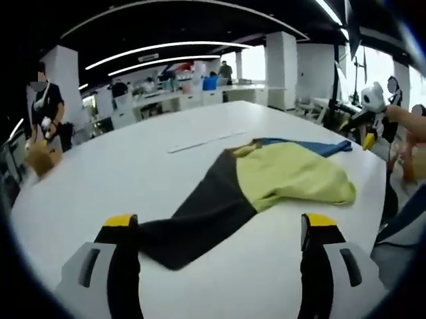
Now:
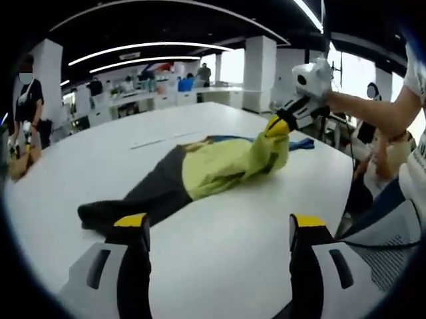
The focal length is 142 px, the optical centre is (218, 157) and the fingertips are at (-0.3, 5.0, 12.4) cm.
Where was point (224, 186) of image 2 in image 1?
[287, 194]
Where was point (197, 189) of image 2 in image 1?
[260, 199]
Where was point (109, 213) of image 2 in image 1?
[155, 233]
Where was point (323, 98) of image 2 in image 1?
[379, 111]
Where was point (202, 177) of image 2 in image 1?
[263, 186]
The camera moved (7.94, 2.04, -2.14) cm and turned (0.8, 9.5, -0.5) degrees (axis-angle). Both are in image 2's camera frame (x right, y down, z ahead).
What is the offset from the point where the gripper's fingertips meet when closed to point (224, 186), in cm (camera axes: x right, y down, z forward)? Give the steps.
In image 1: (287, 194)
Lens distortion: too large to triangulate
Depth ≈ 29.1 cm
Right of the camera ≈ 1.2 cm
Down from the camera ≈ 6.1 cm
Offset = (right, down, depth) - fingertips = (1.2, 6.1, 29.1) - (-0.3, 5.0, 12.4) = (1.5, 1.1, 16.7) cm
Is that point where the fingertips would close? no
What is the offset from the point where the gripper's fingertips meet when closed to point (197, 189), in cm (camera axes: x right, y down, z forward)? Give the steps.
In image 1: (260, 199)
Lens distortion: too large to triangulate
Depth ≈ 27.6 cm
Right of the camera ≈ -4.3 cm
Down from the camera ≈ 6.5 cm
Offset = (right, down, depth) - fingertips = (-4.3, 6.5, 27.6) - (-0.3, 5.0, 12.4) = (-4.0, 1.5, 15.2) cm
Is that point where the fingertips would close? no
